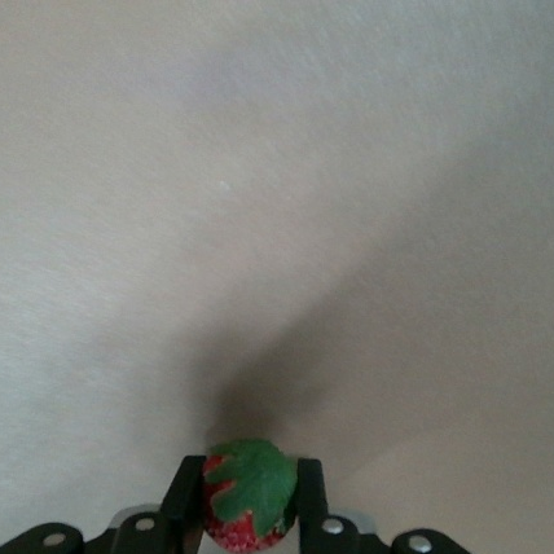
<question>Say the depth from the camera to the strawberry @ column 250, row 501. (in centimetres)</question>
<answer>It's roughly 13.1 cm from the lens.</answer>
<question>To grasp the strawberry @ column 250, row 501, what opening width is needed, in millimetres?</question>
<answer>I'd say 24 mm.</answer>
